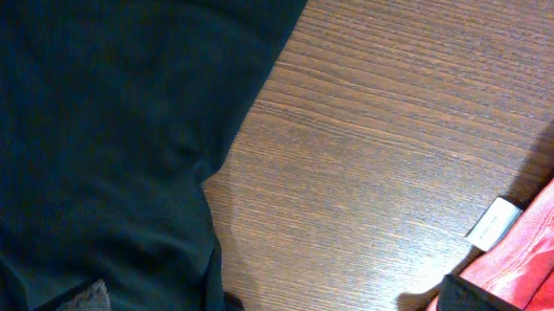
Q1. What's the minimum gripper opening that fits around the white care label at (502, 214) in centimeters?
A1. 1.9 cm

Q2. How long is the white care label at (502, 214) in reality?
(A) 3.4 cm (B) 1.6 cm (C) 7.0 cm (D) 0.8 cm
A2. A

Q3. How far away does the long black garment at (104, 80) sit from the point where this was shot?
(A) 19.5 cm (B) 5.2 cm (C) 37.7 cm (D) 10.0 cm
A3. A

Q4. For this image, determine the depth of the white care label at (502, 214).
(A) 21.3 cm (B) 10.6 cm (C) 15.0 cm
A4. A

